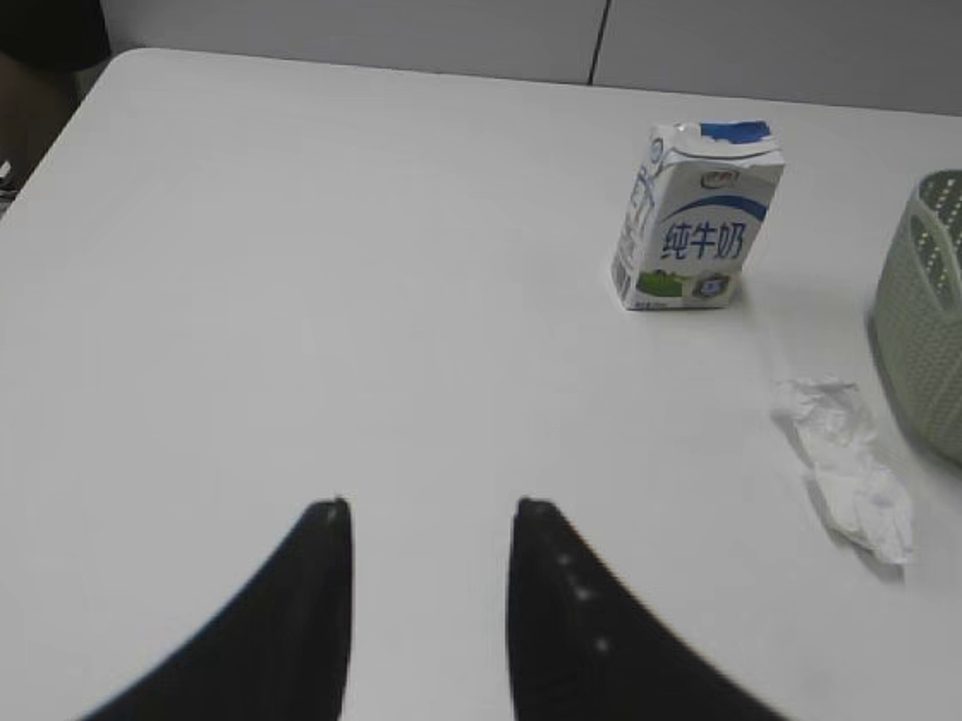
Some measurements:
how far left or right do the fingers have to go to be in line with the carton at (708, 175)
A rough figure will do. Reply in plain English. Looks like 0.15 m right.
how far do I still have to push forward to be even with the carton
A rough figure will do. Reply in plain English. Around 0.35 m forward.
